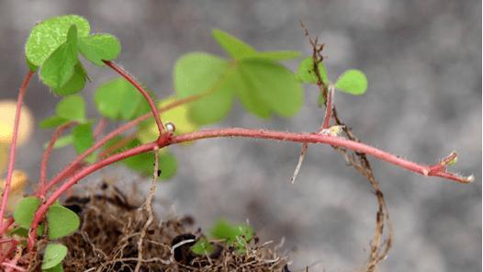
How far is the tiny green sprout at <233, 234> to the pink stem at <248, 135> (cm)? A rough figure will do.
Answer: About 4 centimetres, straight-line.
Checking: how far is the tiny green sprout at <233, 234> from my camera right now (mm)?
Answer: The camera is 198 millimetres from the tiny green sprout at <233, 234>.
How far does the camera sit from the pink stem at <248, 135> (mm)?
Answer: 159 millimetres from the camera.
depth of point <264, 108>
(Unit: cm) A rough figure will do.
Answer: 22 centimetres from the camera.
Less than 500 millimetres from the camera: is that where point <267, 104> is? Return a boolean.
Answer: true
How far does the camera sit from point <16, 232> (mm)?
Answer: Roughly 173 millimetres.
